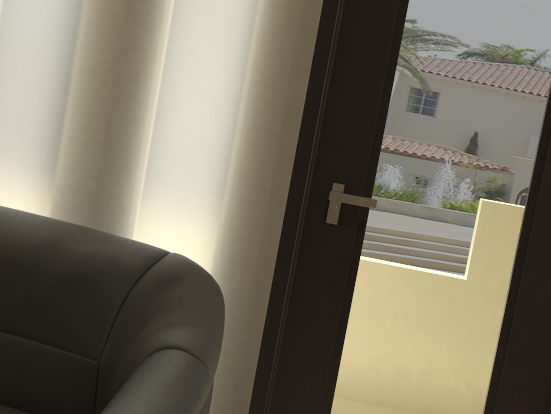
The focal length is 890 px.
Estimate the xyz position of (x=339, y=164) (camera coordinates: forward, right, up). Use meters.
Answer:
(2.80, 0.20, 0.13)

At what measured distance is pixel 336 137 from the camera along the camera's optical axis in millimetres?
2797

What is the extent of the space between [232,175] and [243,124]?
164 mm

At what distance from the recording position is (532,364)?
279 centimetres

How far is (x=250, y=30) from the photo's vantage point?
2.76 m

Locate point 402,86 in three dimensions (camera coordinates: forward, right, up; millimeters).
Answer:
(2791, 403, 383)

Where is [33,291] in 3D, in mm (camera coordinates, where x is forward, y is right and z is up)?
(2482, -656, -230)

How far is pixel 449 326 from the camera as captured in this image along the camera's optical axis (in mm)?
2841

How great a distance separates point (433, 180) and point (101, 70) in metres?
1.10

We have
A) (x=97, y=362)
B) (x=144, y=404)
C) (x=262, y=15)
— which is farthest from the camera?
(x=262, y=15)

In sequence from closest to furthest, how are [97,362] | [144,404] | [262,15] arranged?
[144,404] < [97,362] < [262,15]

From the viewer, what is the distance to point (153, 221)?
2.85 meters

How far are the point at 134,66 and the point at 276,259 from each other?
750 mm

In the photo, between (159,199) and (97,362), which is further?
(159,199)

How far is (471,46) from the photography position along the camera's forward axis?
9.03ft

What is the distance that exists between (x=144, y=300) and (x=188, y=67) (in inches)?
29.7

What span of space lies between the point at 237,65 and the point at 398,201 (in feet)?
2.18

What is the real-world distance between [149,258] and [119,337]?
0.26 metres

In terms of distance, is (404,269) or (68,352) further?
(404,269)

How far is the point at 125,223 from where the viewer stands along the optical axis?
2.86m

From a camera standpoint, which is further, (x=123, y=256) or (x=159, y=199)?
(x=159, y=199)

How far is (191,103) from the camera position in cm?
280

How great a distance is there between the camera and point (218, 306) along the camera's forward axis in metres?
2.58
